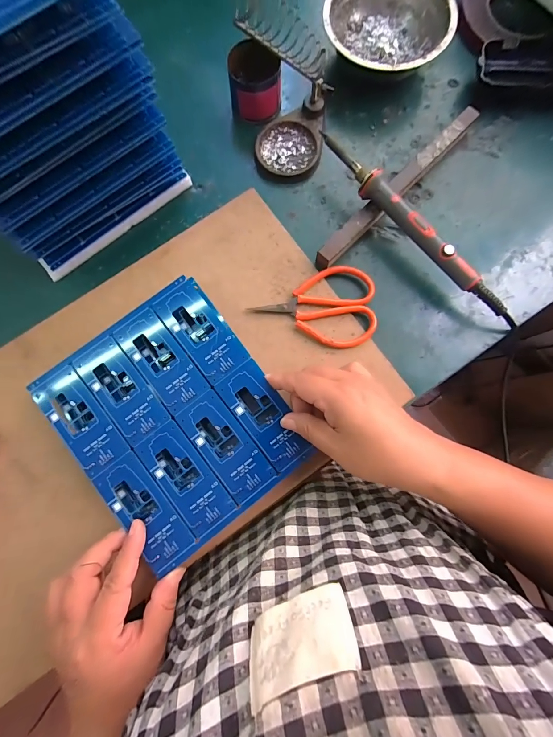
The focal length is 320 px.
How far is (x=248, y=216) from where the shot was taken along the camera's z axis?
0.324m

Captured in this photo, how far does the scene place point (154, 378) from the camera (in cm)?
27.3

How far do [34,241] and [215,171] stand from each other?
18.3cm

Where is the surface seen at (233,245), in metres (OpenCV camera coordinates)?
(-0.043, -0.121, 0.317)

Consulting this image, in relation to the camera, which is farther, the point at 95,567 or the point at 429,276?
the point at 429,276

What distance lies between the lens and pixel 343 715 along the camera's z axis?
143 mm

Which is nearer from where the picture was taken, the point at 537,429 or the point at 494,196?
the point at 494,196

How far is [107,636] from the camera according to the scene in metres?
0.214

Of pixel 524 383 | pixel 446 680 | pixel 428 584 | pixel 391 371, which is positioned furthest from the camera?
pixel 524 383

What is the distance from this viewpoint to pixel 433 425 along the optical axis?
0.950m

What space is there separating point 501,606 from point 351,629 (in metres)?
0.080

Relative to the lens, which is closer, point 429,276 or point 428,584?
point 428,584

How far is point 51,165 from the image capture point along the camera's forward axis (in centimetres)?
24.7

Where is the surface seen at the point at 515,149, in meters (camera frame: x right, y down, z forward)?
(0.245, -0.225, 0.332)

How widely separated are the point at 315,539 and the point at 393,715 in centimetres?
10.7

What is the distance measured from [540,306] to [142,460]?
1.277 feet

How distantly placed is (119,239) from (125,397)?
0.544 ft

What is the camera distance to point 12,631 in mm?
272

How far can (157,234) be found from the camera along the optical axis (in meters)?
0.326

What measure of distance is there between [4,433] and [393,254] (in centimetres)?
40.6

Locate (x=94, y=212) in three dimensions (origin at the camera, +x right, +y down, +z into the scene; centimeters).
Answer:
(-16.6, -14.2, 29.5)

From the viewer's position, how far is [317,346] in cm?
30.6

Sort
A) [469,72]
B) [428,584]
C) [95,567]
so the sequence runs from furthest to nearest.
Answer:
[469,72] > [95,567] > [428,584]
